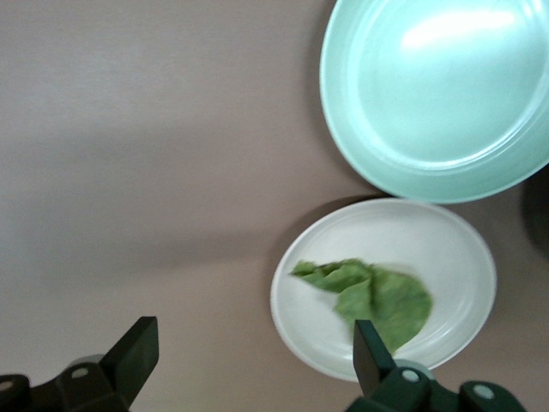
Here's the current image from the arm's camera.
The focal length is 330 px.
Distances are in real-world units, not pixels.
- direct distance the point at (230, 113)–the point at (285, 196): 8.5 cm
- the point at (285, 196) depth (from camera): 29.8 cm
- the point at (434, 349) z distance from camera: 33.2 cm
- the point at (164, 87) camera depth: 26.8 cm
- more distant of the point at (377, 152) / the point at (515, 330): the point at (515, 330)
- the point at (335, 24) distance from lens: 22.4 cm
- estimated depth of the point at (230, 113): 27.3 cm
